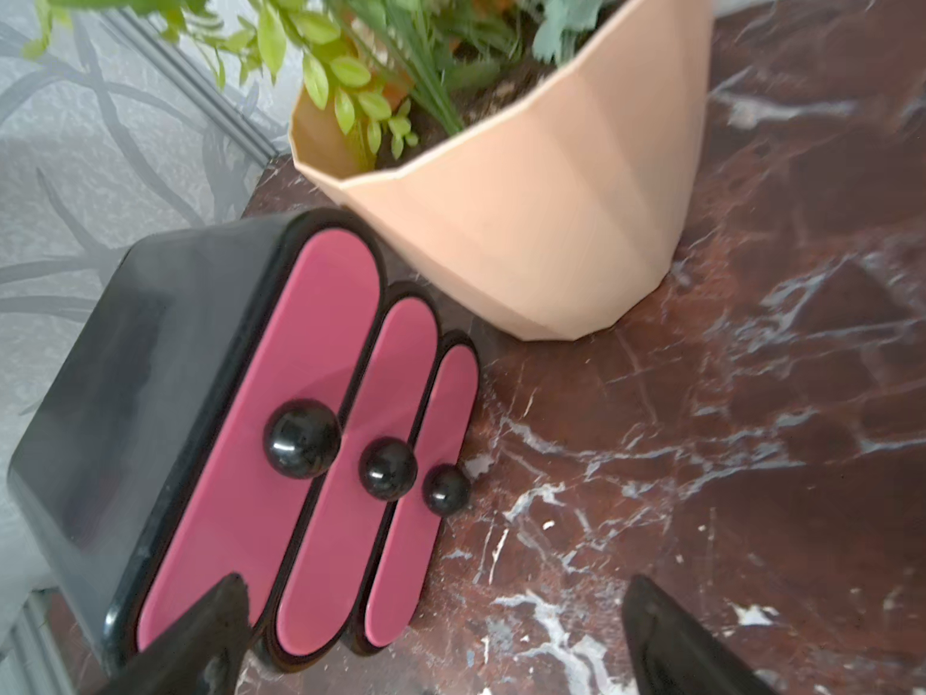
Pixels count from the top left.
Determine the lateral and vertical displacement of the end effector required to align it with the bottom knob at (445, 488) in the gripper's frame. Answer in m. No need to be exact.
0.01 metres to the right / 0.08 metres down
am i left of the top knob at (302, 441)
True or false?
false
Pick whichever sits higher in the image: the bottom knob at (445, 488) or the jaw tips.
the bottom knob at (445, 488)
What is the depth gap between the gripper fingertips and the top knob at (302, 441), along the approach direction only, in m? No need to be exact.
0.06 metres
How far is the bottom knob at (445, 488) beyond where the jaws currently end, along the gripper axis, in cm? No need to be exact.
12 centimetres
